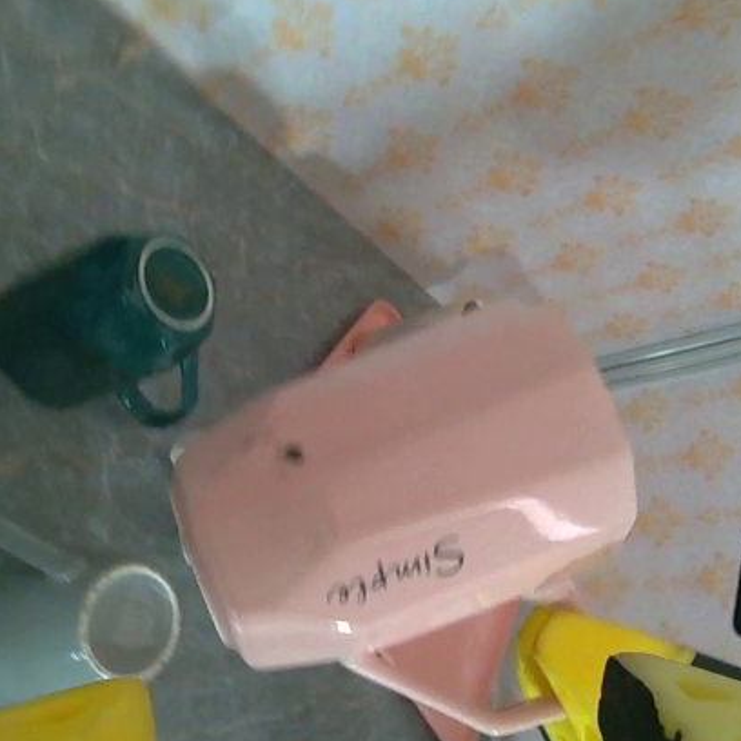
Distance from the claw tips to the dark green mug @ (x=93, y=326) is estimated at 11.9 inches.
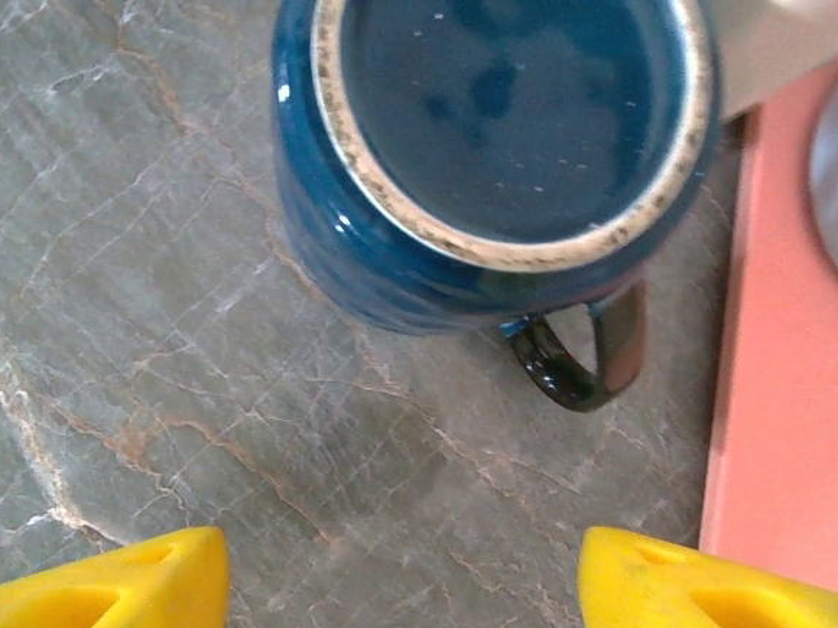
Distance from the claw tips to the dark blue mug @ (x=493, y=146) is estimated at 2.8 inches.
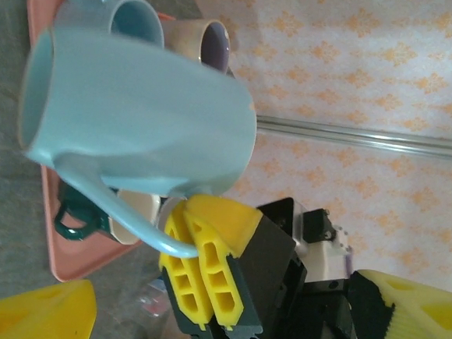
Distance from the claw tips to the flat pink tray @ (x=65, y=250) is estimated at 15.5 inches.
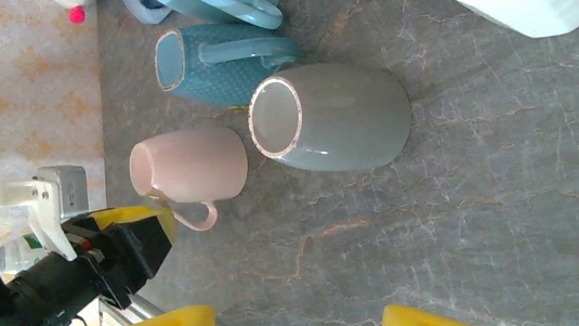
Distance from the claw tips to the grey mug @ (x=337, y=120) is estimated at 7.5 inches.
